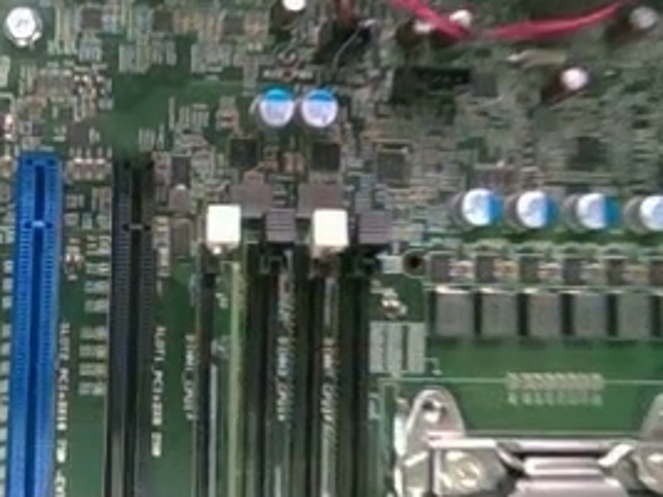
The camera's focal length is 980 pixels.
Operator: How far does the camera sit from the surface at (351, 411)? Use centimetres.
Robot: 21.9 centimetres.
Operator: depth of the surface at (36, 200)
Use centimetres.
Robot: 20.1 centimetres.
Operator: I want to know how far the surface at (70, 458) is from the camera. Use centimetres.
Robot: 20.7 centimetres.
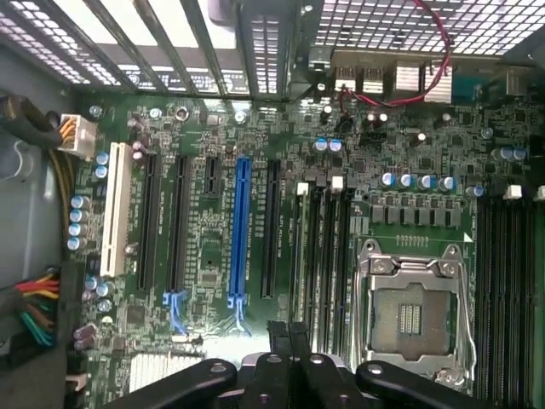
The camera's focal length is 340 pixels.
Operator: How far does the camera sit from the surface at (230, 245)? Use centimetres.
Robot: 22.5 centimetres.
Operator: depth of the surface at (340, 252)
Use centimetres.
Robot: 22.3 centimetres.
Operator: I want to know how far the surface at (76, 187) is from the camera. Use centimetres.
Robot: 22.7 centimetres.
